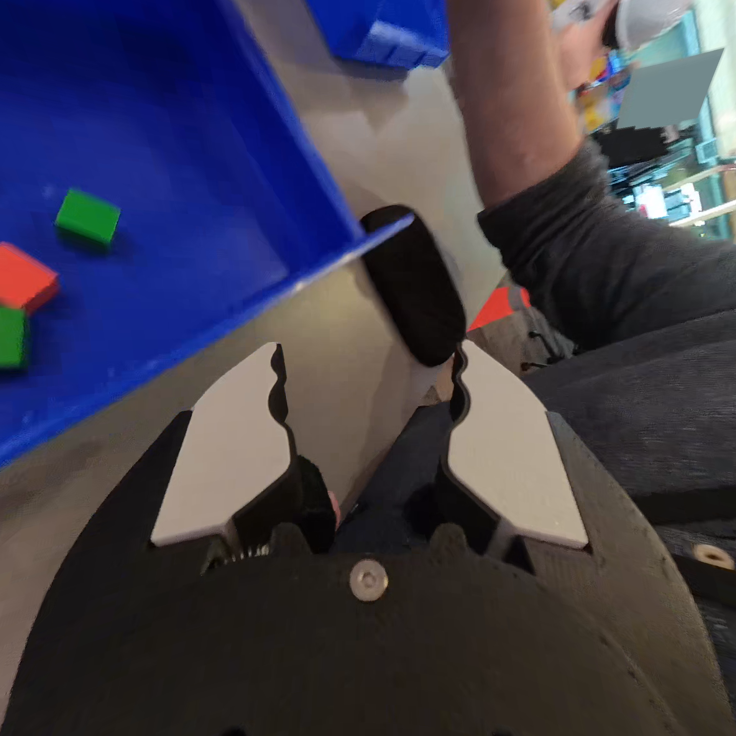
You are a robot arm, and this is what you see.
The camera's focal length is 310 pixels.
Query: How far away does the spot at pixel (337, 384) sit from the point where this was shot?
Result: 10.5 inches, roughly.
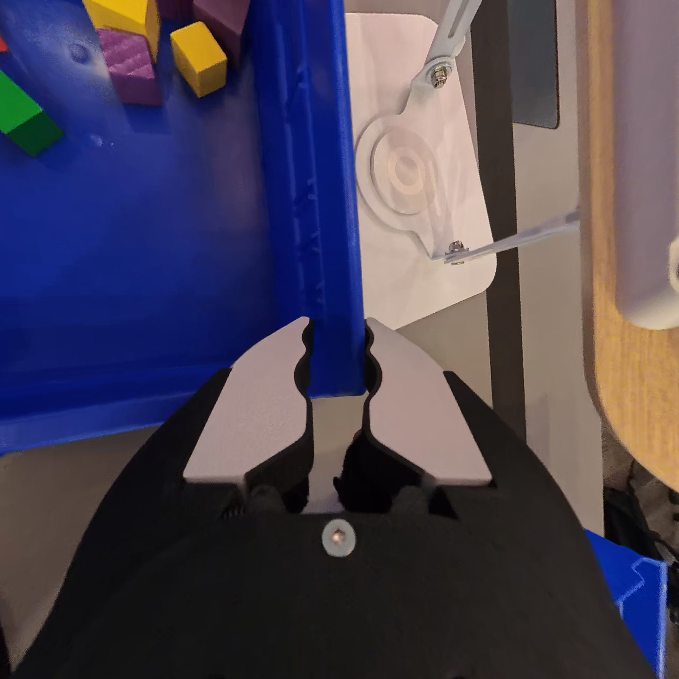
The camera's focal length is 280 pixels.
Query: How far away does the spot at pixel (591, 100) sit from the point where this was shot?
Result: 3.1 inches, roughly.
